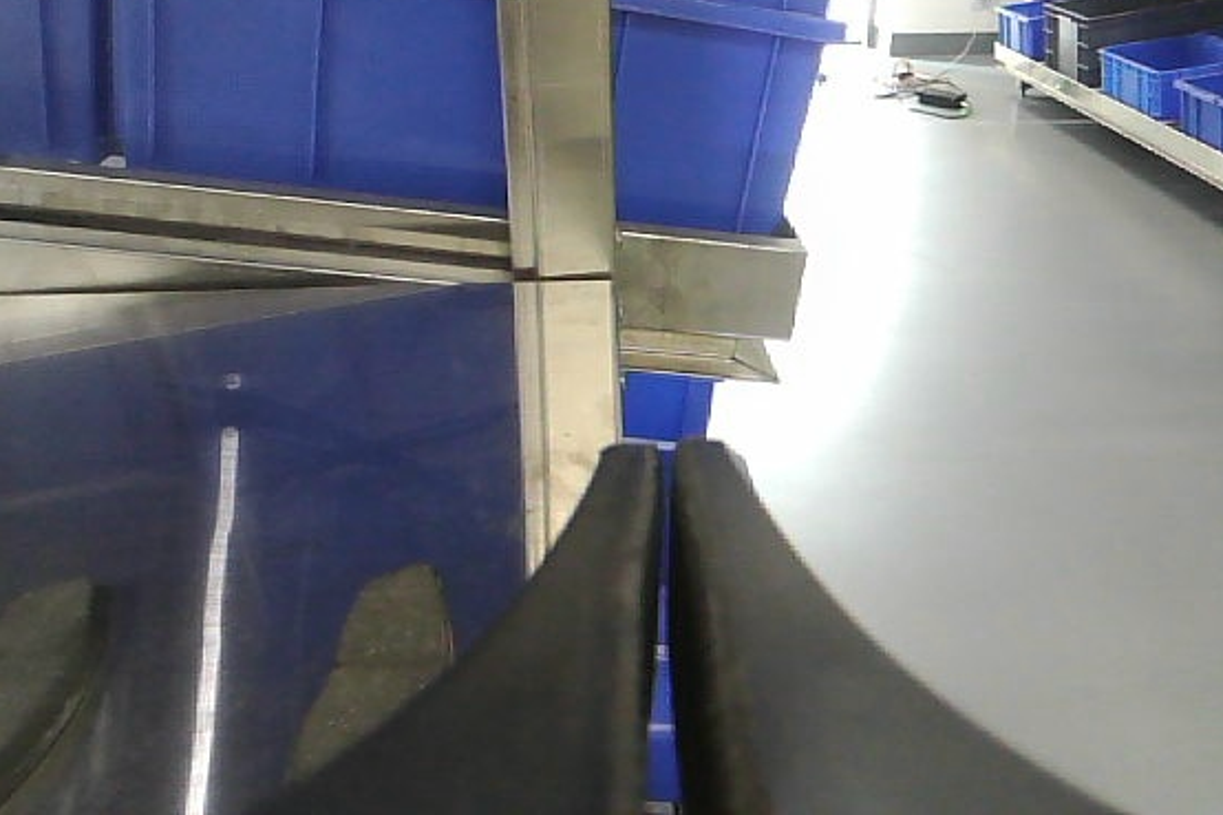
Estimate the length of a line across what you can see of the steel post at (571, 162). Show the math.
Real size ≈ 6.2 cm
Edge pixels: (507, 164), (613, 162)
Size in pixels = sqrt((613 - 507)^2 + (164 - 162)^2) = 106 px
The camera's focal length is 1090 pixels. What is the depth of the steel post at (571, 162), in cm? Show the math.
Distance from the camera = focal length * real size / size in pixels = 1090 * 6.2 / 106 = 63.8 cm
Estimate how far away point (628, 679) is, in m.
0.08
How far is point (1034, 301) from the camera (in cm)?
270.7
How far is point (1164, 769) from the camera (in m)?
1.39
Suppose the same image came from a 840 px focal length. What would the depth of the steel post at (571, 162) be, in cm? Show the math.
Distance from the camera = focal length * real size / size in pixels = 840 * 6.2 / 106 = 49.1 cm
